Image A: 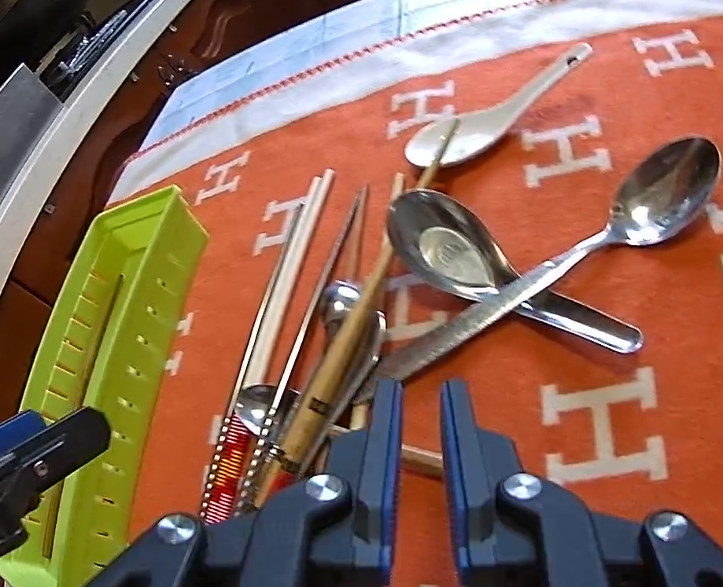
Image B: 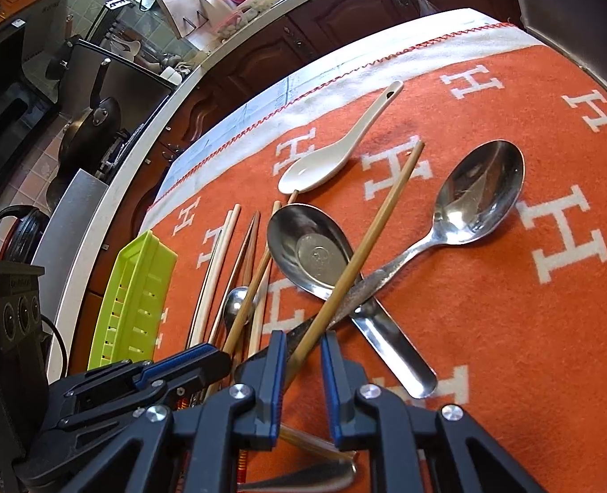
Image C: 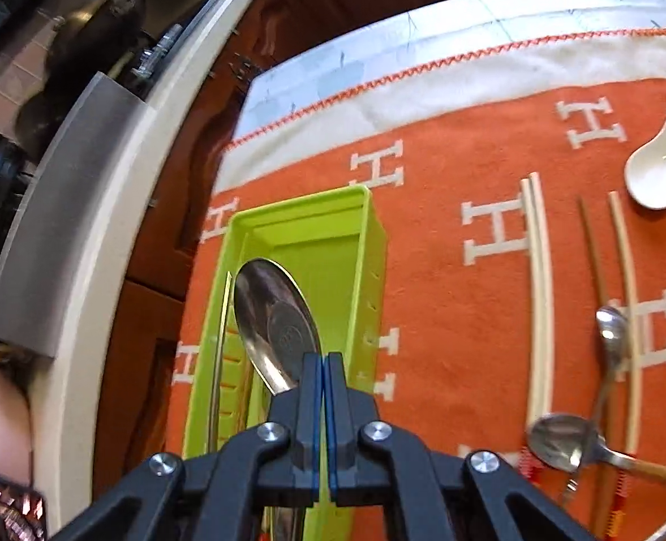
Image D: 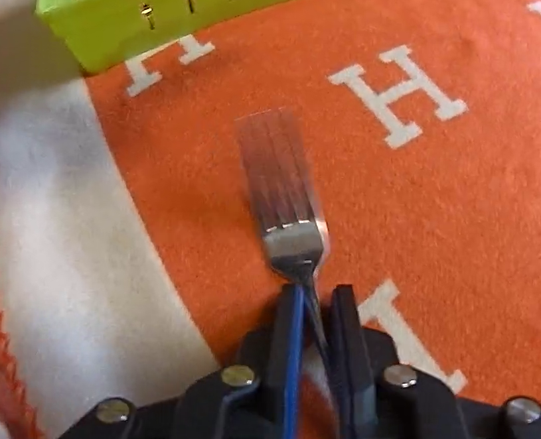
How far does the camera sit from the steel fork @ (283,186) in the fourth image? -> The steel fork @ (283,186) in the fourth image appears at a camera distance of 137 mm.
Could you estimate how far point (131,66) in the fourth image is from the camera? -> The image puts point (131,66) in the fourth image at a depth of 178 mm.
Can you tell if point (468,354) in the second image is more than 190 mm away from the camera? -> no
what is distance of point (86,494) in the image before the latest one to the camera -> Point (86,494) in the image before the latest one sits 220 mm from the camera.
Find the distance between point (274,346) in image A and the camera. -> The distance from the camera to point (274,346) in image A is 258 mm.
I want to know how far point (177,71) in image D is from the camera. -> The depth of point (177,71) in image D is 175 mm.
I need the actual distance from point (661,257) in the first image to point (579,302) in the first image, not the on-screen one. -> The real-world distance between point (661,257) in the first image and point (579,302) in the first image is approximately 46 mm.
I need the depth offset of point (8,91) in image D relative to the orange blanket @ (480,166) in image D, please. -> The depth gap between the orange blanket @ (480,166) in image D and the farther point (8,91) in image D is 32 mm.
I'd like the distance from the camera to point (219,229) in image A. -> The estimated depth of point (219,229) in image A from the camera is 341 mm.
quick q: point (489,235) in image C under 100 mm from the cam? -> no
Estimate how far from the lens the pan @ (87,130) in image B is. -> The estimated depth of the pan @ (87,130) in image B from the camera is 531 mm.
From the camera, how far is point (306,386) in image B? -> From the lens, point (306,386) in image B is about 130 mm away.
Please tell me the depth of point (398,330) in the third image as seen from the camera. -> Measured from the camera, point (398,330) in the third image is 207 mm away.
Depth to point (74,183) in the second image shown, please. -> Point (74,183) in the second image shown lies at roughly 421 mm from the camera.
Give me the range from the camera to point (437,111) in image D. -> Point (437,111) in image D sits 159 mm from the camera.
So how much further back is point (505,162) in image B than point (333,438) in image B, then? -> Behind point (333,438) in image B, at a greater camera distance, sits point (505,162) in image B, by 37 mm.
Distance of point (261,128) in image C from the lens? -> Measured from the camera, point (261,128) in image C is 373 mm away.
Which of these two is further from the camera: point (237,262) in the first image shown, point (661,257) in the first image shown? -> Of point (237,262) in the first image shown and point (661,257) in the first image shown, the more remote from the camera is point (237,262) in the first image shown.
